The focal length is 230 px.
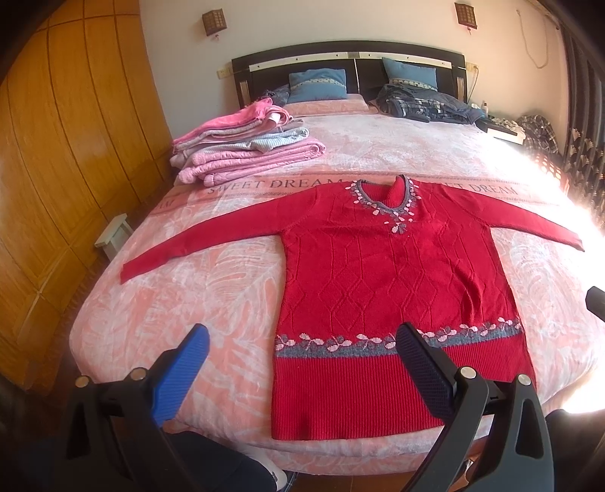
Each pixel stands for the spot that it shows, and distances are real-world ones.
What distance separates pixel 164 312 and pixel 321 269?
0.966 ft

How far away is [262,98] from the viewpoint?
1330 millimetres

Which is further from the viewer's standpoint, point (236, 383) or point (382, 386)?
point (236, 383)

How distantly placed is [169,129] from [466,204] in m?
2.55

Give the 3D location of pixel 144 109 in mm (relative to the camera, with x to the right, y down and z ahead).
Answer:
(-1453, -1365, 1441)

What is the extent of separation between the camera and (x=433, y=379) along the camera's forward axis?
70 mm

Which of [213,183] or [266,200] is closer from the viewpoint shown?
[266,200]

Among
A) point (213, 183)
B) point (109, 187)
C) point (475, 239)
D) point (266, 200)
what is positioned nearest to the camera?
point (475, 239)

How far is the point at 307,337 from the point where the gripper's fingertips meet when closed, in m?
0.19

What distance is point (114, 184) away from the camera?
50.90 inches

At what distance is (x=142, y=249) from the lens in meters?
0.54

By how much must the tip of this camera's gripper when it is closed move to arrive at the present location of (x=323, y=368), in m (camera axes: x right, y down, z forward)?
(0.028, 0.104, 0.138)

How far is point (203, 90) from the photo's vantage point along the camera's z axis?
1570 mm

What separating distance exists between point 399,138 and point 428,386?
1012mm

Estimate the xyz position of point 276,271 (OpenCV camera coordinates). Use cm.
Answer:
(-4.3, 2.4, 40.0)

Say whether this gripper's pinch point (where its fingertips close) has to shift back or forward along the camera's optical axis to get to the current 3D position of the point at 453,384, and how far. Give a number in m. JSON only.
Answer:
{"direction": "back", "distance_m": 0.071}

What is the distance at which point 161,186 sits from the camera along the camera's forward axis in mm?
1825

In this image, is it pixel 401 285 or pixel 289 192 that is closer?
pixel 401 285

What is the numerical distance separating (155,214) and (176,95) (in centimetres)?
182.5

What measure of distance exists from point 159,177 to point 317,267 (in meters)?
2.10

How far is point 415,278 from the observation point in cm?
34.0

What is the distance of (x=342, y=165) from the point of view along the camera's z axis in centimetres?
67.1

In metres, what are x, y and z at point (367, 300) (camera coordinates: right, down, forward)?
(0.097, 0.063, 0.328)

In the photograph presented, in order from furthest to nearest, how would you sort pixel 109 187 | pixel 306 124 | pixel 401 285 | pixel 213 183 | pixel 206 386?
pixel 109 187 → pixel 306 124 → pixel 213 183 → pixel 401 285 → pixel 206 386

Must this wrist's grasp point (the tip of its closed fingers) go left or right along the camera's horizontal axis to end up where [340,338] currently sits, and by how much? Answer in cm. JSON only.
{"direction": "right", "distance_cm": 5.1}

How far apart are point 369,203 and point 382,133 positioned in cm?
62.8

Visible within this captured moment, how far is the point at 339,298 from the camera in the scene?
33.8 cm
